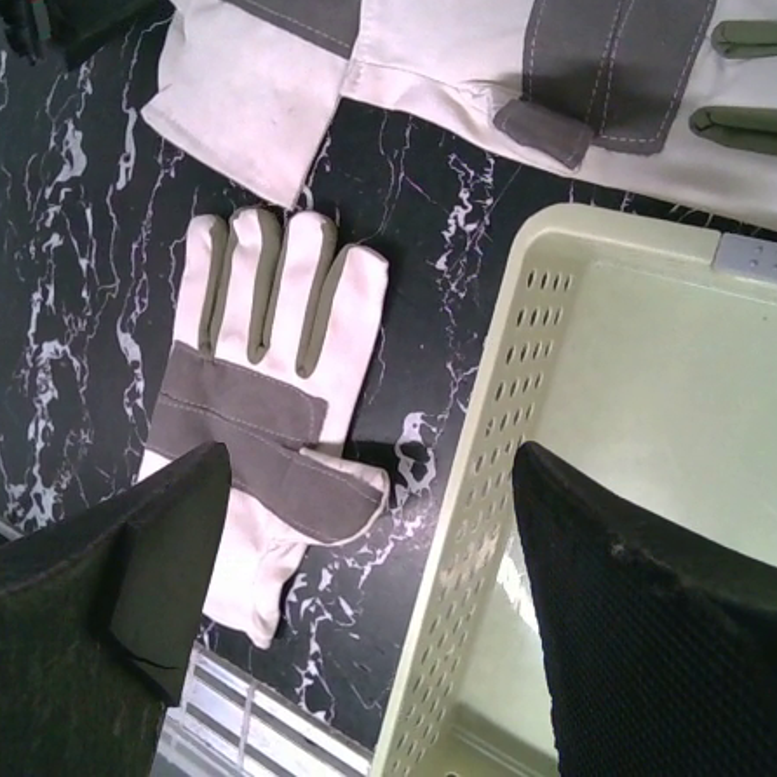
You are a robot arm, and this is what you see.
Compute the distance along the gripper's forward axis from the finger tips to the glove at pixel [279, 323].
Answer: 19 cm
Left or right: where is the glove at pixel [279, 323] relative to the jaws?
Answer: left
